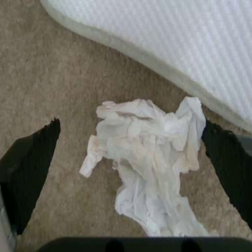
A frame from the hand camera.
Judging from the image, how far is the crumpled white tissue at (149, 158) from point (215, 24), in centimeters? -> 7.8cm
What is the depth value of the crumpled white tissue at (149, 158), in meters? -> 0.128m
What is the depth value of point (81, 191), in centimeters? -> 15.5cm
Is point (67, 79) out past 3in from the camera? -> yes
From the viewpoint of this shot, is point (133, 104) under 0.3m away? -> yes
